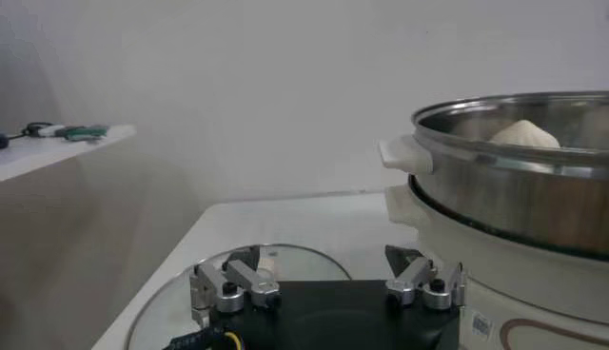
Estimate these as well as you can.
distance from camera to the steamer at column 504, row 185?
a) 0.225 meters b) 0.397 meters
a
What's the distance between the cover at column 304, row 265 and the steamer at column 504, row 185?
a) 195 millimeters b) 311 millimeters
b
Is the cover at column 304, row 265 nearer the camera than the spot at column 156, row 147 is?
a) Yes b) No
a
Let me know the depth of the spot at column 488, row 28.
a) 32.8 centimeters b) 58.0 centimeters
b
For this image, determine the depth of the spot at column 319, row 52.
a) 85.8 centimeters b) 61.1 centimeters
b
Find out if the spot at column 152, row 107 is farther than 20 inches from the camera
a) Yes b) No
a
